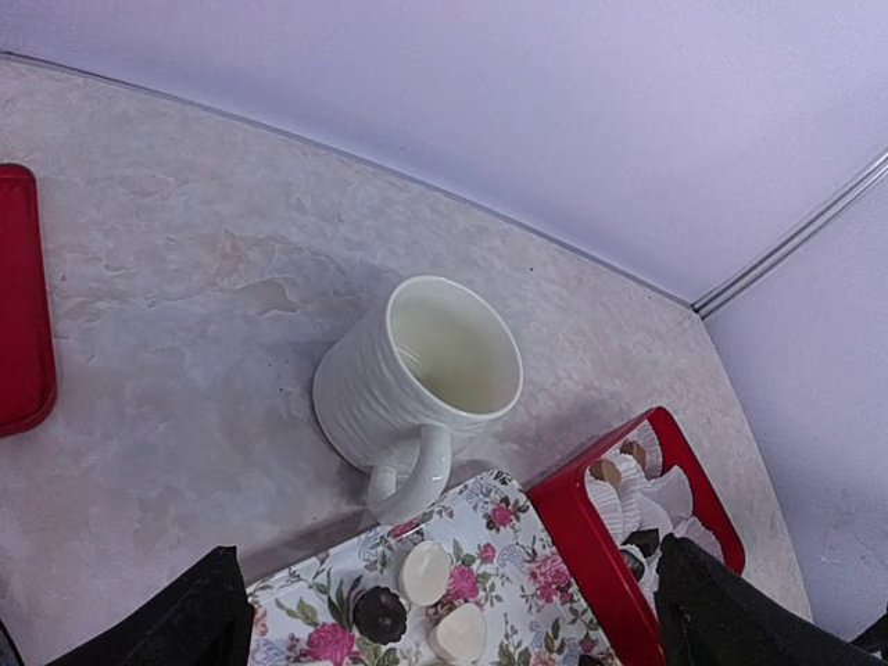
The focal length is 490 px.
Assuming identical actual sizes, which would cover more pixels: the dark sweet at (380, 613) or the white mug?
Options: the dark sweet | the white mug
=> the dark sweet
Assuming they are the same real size, which would fill more of this camera's frame, the white mug or the dark sweet?
Options: the dark sweet | the white mug
=> the dark sweet
Swinging the camera to the left, is the red box at (580, 537) lost from view later or earlier than the middle of the current shot?
Options: later | earlier
=> earlier
If the photo were flipped upside down, which of the white mug or the dark sweet would end up nearer the top edge?
Options: the dark sweet | the white mug
=> the dark sweet
Tearing strips off a print of this image starting at its bottom, which of the white mug or the dark sweet is torn away first?
Options: the dark sweet | the white mug
=> the dark sweet
